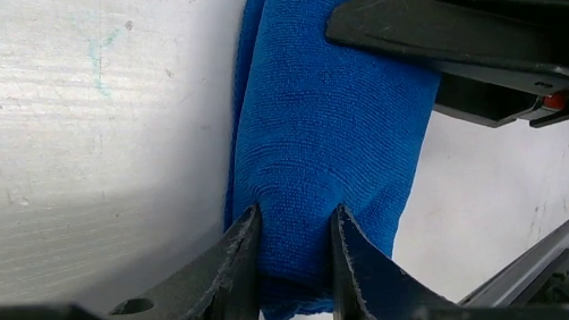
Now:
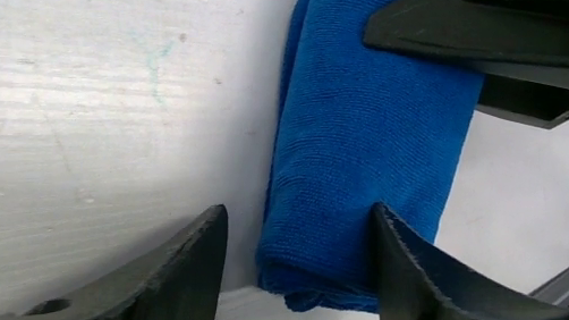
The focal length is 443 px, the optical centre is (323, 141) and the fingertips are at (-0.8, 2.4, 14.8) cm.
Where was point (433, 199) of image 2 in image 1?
[395, 200]
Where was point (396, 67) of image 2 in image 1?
[361, 68]
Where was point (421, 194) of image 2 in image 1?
[383, 196]
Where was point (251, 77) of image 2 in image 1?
[205, 69]
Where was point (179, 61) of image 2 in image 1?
[125, 51]
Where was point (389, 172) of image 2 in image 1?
[356, 179]
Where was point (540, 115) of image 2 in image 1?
[488, 115]
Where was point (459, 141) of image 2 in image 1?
[419, 141]
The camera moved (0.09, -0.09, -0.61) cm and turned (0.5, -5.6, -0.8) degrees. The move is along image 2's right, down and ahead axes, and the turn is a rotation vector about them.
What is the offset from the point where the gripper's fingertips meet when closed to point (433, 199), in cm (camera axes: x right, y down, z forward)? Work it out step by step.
Same point in image 1: (395, 200)
Lens distortion: small
Corrected for the turn = (395, 200) rotated by (-0.5, 5.6, 0.8) degrees = (440, 207)
Disparity in y = 207 − 199 = 8 px, too small to triangulate
Estimated depth ≈ 16.1 cm
Right of the camera = (x − centre x) × depth ÷ focal length = (433 − 323) × 16.1 ÷ 443 = 4.0 cm
Down from the camera = (y − centre y) × depth ÷ focal length = (199 − 141) × 16.1 ÷ 443 = 2.1 cm
Offset = (right, down, depth) − fingertips = (4.0, 2.1, 16.1) − (-0.8, 2.4, 14.8) = (4.8, -0.3, 1.3) cm
Between the fingers? maybe
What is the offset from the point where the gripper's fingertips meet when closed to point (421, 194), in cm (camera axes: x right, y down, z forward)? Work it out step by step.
Same point in image 1: (383, 196)
Lens distortion: small
Corrected for the turn = (383, 196) rotated by (-0.5, 5.6, 0.8) degrees = (427, 202)
Disparity in y = 202 − 194 = 8 px, too small to triangulate
Estimated depth ≈ 15.7 cm
Right of the camera = (x − centre x) × depth ÷ focal length = (421 − 323) × 15.7 ÷ 443 = 3.5 cm
Down from the camera = (y − centre y) × depth ÷ focal length = (194 − 141) × 15.7 ÷ 443 = 1.9 cm
Offset = (right, down, depth) − fingertips = (3.5, 1.9, 15.7) − (-0.8, 2.4, 14.8) = (4.3, -0.5, 0.9) cm
Between the fingers? maybe
